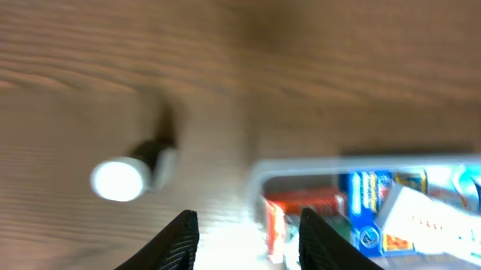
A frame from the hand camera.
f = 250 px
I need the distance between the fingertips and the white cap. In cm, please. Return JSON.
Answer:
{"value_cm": 12}
